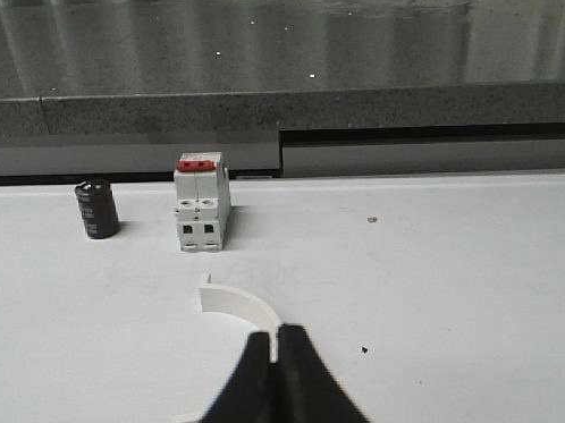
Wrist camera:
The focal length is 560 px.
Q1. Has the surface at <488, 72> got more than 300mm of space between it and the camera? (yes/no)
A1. yes

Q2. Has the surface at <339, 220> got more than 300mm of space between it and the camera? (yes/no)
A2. yes

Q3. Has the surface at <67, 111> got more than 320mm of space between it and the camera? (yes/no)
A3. yes

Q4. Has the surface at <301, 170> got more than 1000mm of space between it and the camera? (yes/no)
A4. no

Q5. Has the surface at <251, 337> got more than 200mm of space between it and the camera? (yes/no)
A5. no

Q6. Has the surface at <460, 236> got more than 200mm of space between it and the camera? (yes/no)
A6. yes

